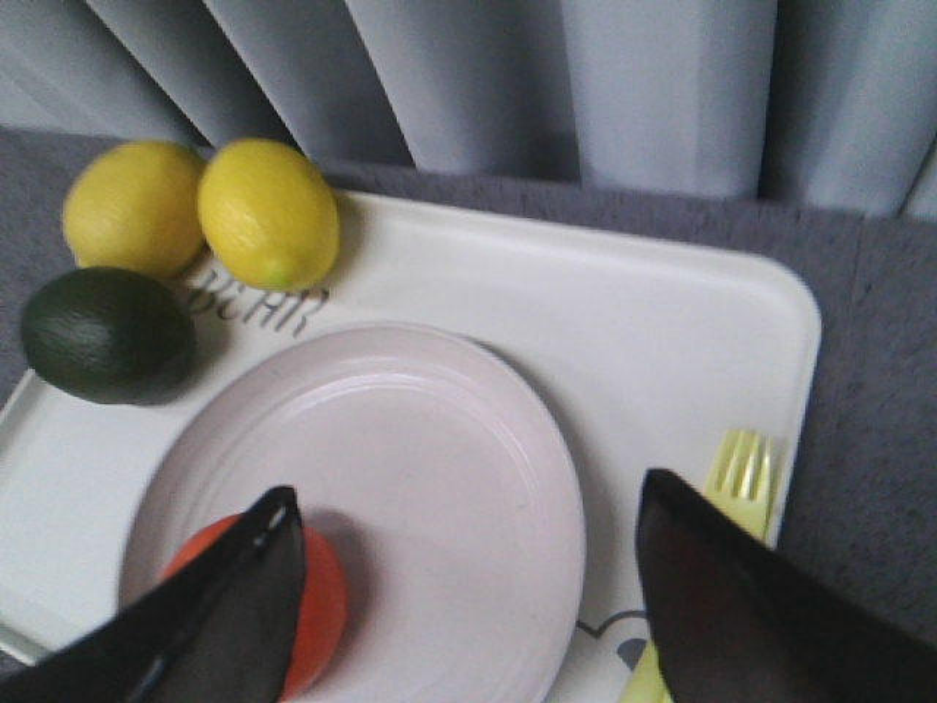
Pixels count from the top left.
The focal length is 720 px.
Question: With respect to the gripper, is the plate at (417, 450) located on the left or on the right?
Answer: left

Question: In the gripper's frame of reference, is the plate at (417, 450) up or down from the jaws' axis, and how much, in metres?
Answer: 0.091 down

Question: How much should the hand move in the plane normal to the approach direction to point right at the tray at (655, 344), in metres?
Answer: 0.079 right / 0.044 down

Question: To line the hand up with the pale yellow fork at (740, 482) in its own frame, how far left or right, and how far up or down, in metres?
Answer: 0.100 right / 0.077 down

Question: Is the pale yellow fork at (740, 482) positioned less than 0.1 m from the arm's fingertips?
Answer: no

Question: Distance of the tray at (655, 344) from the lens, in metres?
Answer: 0.316

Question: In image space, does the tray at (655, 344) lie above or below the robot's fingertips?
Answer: above

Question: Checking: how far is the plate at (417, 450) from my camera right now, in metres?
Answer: 0.322

